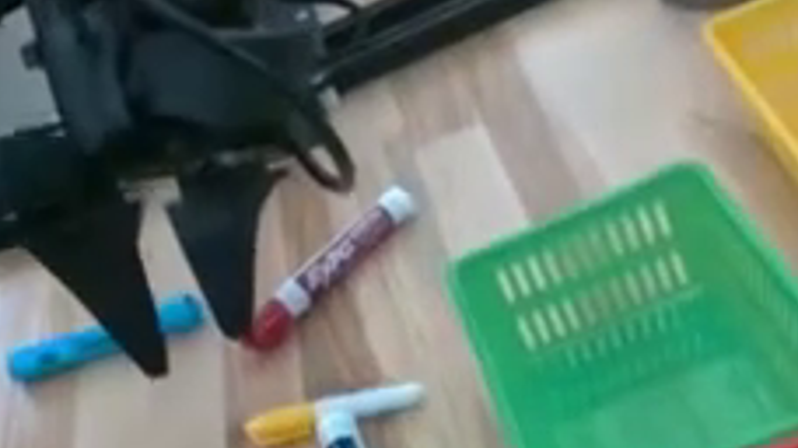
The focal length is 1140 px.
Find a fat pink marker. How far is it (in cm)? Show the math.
Location: (386, 215)
Opposite edges: (249, 344), (406, 194)
Size in the image = sqrt((406 - 249)^2 + (344 - 194)^2) = 217 px
Physical size ≈ 11.8 cm
Distance from the camera = focal length * physical size / size in the image = 1140 * 11.8 / 217 = 62.0 cm
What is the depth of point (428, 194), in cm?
62.9
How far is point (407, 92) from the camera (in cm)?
72.4
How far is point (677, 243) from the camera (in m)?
0.475
